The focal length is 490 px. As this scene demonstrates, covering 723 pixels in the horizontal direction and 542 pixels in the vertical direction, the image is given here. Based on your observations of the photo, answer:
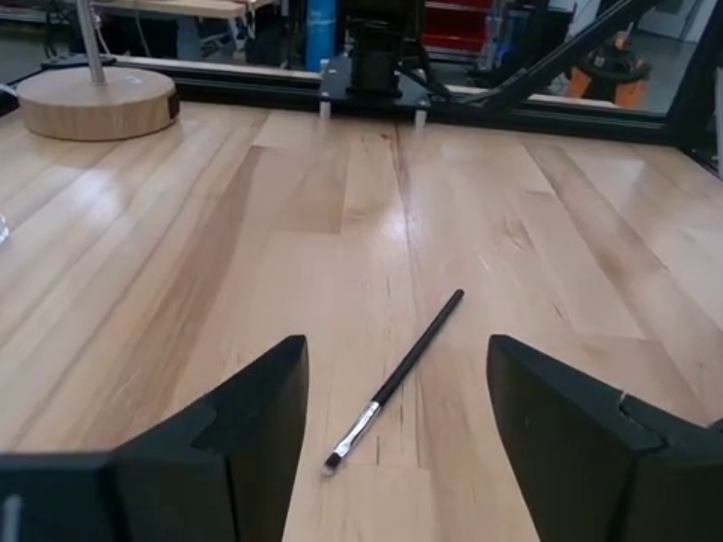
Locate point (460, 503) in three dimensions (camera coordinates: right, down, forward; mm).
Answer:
(37, 88, 183)

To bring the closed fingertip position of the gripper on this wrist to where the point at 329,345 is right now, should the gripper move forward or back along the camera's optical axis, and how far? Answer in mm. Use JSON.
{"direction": "forward", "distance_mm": 138}

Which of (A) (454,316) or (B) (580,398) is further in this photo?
(A) (454,316)

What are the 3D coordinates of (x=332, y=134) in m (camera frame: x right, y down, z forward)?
(-0.030, -0.139, 0.498)

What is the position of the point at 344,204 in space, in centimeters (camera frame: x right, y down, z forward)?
(-1.3, -5.1, 37.4)

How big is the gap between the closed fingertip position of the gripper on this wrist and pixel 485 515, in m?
0.106

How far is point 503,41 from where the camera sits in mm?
3342

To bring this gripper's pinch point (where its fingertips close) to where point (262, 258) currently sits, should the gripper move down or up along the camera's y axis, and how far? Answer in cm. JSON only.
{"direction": "up", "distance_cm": 2.8}

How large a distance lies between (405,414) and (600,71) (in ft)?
10.537

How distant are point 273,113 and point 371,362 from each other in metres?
0.381

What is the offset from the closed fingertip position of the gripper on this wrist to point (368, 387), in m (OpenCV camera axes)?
(-0.006, 0.034, 0.116)

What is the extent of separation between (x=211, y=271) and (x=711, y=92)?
559 mm

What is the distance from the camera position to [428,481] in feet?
0.623

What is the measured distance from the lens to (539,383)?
81 mm

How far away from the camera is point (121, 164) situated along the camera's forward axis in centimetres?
39.7

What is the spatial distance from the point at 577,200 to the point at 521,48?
3214 millimetres

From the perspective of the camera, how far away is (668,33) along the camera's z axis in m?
3.160

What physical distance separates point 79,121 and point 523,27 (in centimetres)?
342.2

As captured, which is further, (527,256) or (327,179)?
(327,179)

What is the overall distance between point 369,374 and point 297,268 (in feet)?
0.307

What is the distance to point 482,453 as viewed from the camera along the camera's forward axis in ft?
0.663

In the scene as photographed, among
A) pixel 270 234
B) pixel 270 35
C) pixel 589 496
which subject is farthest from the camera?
pixel 270 35

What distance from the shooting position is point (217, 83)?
0.553 m

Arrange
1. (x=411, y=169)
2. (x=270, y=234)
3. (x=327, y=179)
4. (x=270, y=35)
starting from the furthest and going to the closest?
(x=270, y=35) → (x=411, y=169) → (x=327, y=179) → (x=270, y=234)

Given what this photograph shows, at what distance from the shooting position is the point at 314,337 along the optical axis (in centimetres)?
25.0

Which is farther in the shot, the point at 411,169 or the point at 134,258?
the point at 411,169

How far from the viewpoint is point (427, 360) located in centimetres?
24.4
